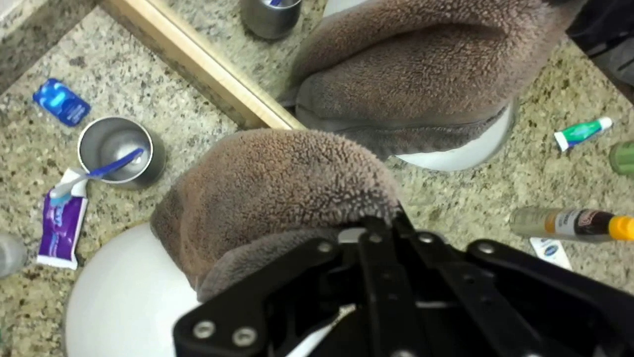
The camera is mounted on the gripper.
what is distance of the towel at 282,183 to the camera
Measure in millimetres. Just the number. 155
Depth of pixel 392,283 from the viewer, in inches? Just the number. 3.7
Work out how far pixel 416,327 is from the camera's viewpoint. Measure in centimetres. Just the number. 7.7
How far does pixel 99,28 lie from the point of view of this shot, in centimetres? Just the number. 54.7
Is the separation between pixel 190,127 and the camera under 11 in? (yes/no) No
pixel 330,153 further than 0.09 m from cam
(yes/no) Yes
